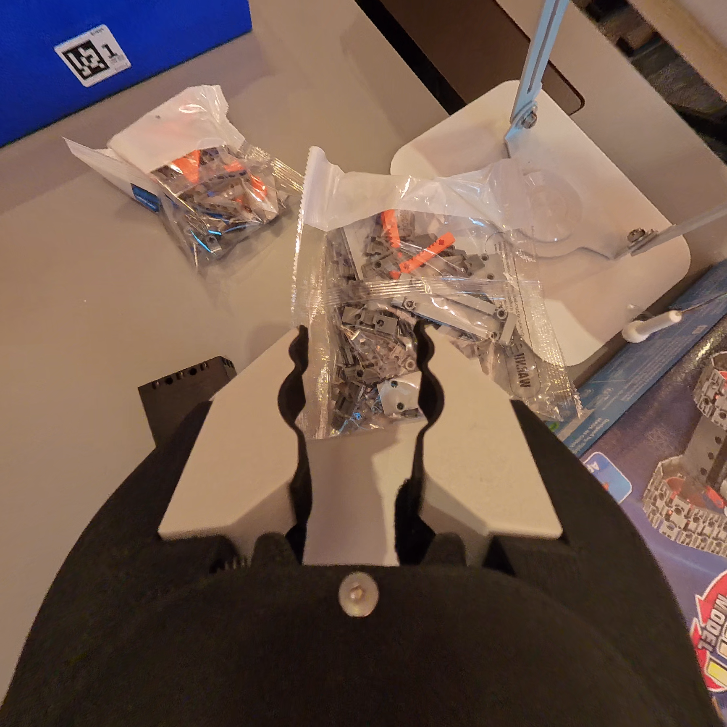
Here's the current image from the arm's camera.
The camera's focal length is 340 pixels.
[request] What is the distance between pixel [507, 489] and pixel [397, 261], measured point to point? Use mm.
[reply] Approximately 194 mm.
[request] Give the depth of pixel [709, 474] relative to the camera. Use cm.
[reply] Approximately 19.1 cm.
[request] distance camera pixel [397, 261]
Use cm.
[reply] Approximately 23.7 cm.
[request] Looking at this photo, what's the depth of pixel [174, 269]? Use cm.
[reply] Approximately 26.1 cm.
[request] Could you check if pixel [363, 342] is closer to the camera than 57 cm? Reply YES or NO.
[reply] YES.
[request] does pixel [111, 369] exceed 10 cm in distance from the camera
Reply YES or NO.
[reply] YES.
